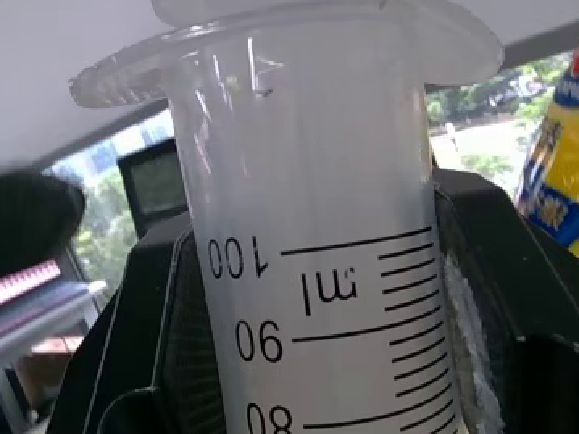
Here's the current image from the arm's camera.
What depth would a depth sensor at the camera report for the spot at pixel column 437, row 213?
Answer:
8.7 cm
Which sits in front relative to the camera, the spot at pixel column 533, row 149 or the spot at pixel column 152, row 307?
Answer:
The spot at pixel column 152, row 307
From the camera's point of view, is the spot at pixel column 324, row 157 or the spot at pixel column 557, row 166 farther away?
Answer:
The spot at pixel column 557, row 166
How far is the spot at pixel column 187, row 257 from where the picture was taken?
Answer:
8.3 cm
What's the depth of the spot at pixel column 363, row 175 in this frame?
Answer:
7.7 cm
